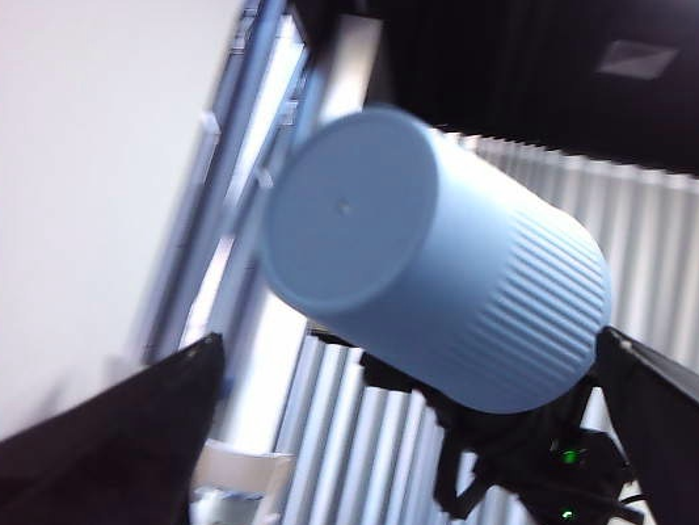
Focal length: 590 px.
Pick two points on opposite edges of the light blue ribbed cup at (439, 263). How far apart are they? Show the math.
Actual span ≈ 8.1 cm
Edge pixels: (379, 358), (499, 171)
Span in the image = √((499 − 379)² + (358 − 171)²) = 222 px
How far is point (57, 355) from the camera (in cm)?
108.8
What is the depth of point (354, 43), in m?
3.16
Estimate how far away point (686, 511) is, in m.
0.10
